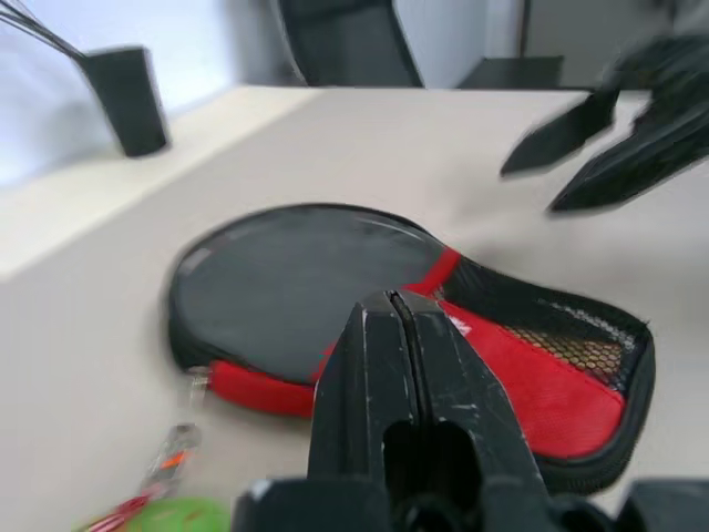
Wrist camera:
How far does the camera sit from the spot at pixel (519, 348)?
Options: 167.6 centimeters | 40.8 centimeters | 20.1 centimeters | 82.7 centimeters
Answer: 20.1 centimeters
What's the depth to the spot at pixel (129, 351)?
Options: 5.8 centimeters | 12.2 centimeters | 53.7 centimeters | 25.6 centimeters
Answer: 25.6 centimeters
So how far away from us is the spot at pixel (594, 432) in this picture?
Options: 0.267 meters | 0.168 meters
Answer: 0.168 meters
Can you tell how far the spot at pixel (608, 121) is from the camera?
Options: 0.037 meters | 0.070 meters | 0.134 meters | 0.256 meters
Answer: 0.256 meters
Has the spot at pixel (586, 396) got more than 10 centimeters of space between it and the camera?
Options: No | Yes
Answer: Yes
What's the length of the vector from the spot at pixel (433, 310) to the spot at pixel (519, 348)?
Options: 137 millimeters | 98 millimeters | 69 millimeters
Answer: 137 millimeters
